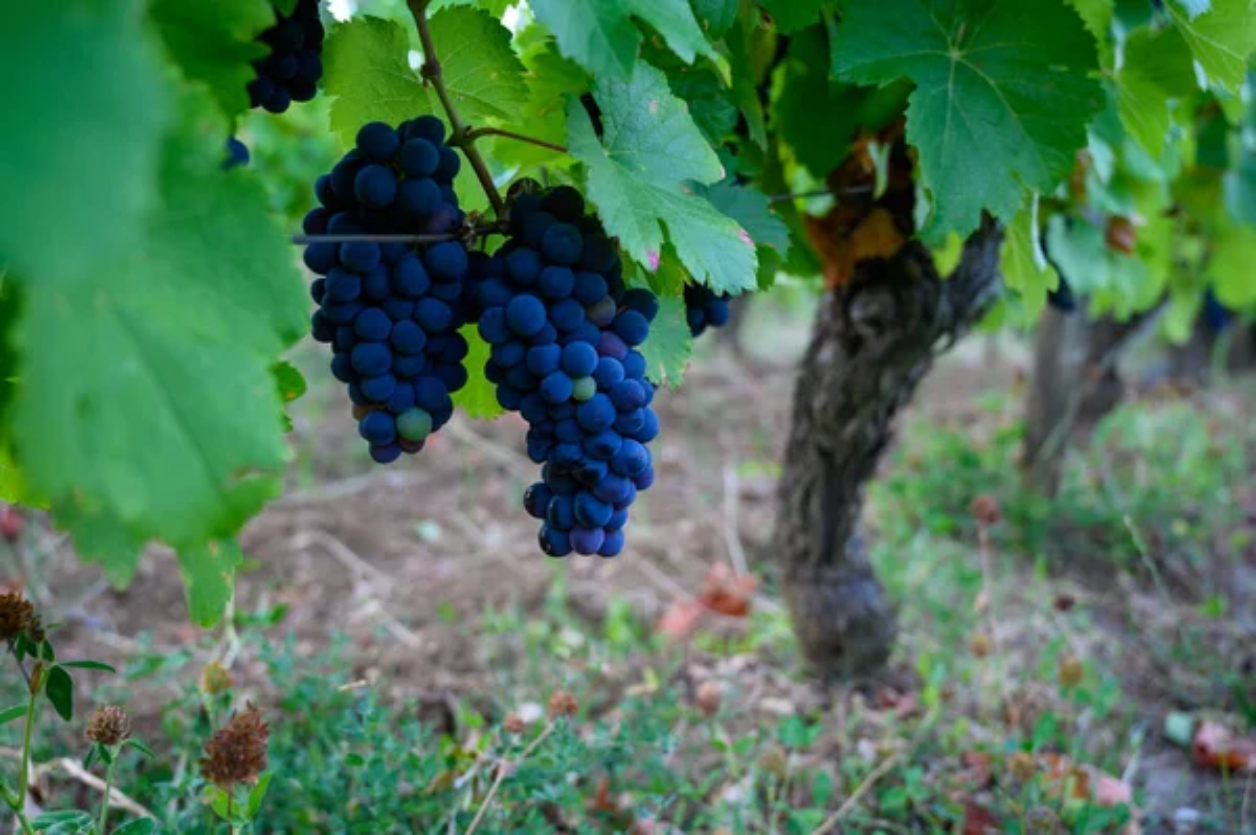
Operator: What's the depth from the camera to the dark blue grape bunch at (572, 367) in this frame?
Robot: ~22.3 inches
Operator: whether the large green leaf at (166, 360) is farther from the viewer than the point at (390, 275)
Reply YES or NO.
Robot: NO
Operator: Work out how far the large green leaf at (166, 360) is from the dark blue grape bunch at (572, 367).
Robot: ~7.2 inches
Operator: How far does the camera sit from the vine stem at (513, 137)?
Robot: ~22.9 inches
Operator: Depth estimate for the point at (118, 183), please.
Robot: ~14.8 inches
